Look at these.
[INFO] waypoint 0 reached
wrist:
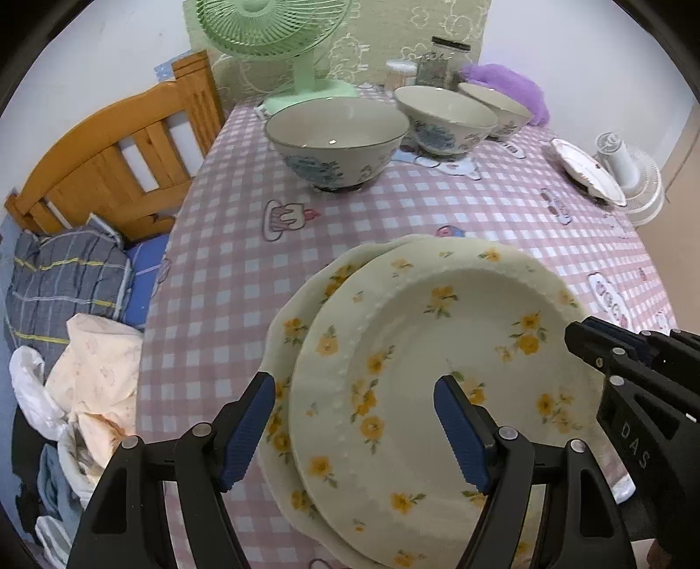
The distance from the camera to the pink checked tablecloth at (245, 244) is 214 millimetres.
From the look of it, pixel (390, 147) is 181 millimetres from the camera.
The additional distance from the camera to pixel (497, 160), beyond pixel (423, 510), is 193 millimetres.
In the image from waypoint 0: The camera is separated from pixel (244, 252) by 211 millimetres.
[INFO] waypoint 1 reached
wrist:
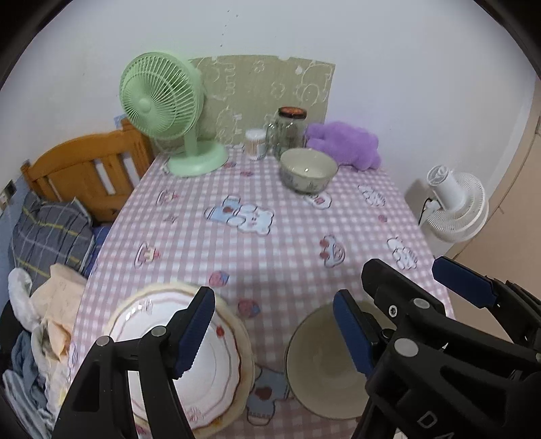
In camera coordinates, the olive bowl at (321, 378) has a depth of 173 millimetres.
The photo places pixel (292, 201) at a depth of 430 millimetres.
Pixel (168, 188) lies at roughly 440 millimetres from the camera.
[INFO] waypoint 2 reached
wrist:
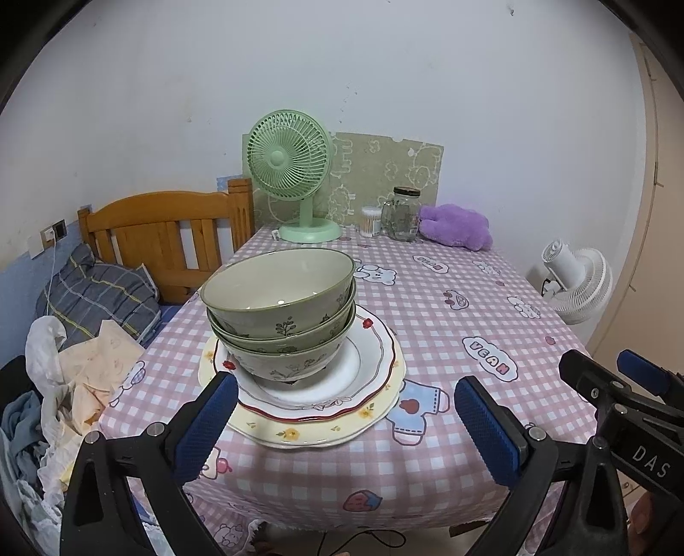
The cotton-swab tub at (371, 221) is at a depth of 662 millimetres.
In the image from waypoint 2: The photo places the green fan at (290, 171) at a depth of 500 millimetres.
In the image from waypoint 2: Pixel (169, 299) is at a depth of 918 millimetres.
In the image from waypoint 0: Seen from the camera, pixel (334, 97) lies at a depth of 218 millimetres.
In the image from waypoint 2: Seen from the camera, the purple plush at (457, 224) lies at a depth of 658 millimetres.
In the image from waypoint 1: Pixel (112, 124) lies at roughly 466 millimetres from the camera.
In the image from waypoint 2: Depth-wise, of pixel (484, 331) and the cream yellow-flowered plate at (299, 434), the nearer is the cream yellow-flowered plate at (299, 434).
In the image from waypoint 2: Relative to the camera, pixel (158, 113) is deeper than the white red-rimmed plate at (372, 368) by 320 millimetres.
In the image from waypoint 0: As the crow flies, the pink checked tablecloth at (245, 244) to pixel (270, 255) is 28 millimetres.
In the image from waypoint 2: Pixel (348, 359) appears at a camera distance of 270 millimetres.
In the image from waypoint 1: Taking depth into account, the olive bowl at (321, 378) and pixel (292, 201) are 338 millimetres apart.
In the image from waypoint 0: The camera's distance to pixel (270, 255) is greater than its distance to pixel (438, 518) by 114 millimetres.
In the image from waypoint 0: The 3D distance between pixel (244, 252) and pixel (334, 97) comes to 185 millimetres.
